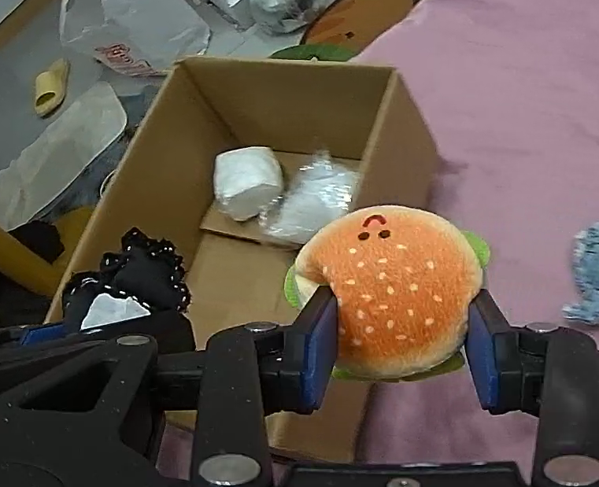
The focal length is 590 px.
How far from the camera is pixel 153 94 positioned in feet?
4.548

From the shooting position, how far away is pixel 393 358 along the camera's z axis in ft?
0.442

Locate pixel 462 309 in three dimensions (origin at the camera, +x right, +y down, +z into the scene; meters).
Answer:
(0.037, 0.016, 0.133)

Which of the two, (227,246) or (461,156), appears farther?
(227,246)

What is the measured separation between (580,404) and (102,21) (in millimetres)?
1361

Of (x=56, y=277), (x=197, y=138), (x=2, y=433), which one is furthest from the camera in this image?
(x=56, y=277)

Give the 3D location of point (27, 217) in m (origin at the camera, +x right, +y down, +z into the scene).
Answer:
(-0.704, -0.044, 1.395)

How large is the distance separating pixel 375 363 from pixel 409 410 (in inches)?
6.91

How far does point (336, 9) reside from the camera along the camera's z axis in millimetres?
1241

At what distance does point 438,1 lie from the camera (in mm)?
424

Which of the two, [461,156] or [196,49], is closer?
[461,156]

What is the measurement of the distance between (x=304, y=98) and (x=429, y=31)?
138 millimetres

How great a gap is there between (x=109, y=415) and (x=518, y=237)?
0.916 feet

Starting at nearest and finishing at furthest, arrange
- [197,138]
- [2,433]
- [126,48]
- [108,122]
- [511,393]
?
[2,433], [511,393], [197,138], [126,48], [108,122]

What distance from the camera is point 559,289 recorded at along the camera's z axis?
0.285 meters

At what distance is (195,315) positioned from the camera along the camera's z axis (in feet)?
1.250

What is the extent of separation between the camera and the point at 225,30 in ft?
4.585

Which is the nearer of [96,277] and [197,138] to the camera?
[96,277]

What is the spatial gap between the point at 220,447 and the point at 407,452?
0.799 feet

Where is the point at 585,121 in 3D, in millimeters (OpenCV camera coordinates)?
(172, -71, 319)

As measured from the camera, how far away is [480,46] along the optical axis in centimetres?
38.3

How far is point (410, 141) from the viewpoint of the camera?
0.995 feet

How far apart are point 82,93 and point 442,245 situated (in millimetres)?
1639
